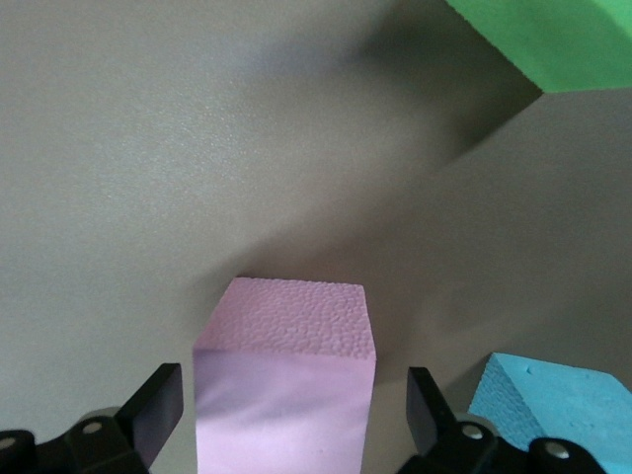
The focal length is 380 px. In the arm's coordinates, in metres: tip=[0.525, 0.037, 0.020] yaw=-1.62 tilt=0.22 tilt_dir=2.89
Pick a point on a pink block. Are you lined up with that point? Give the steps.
Pink block: at (286, 386)
Going straight down, the gripper lands at: (295, 385)
Offset right in the picture ≈ 0.002 m
Offset up in the picture ≈ 0.024 m
Picture right, in the arm's axes = (cos(yaw), sin(yaw)) = (cos(-1.62), sin(-1.62)) = (-0.049, -0.999)
Picture up, in the arm's axes = (-sin(yaw), cos(yaw)) = (0.999, -0.049)
Move = offset right × picture right + offset up × picture up = 0.002 × (-0.049, -0.999) + 0.024 × (0.999, -0.049) = (0.024, -0.003) m
New position = tip + move = (0.525, 0.037) + (0.024, -0.003) = (0.549, 0.034) m
Length of the move = √(0.024² + (-0.003)²) = 0.024 m
Lined up (within 0.02 m)? 0.024 ≥ 0.02, so no
